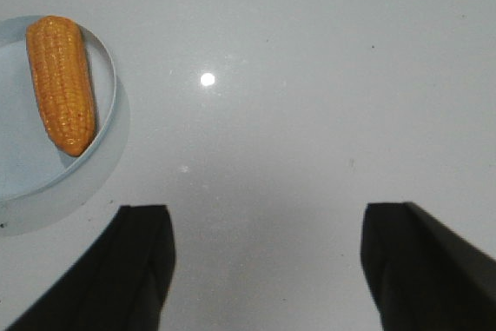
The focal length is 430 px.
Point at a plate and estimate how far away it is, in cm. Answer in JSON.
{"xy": [23, 162], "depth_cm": 37.1}
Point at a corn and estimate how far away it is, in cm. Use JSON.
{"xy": [54, 37], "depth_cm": 37.2}
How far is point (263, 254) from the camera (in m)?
0.330
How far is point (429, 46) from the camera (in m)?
0.402
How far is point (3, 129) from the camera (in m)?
0.385
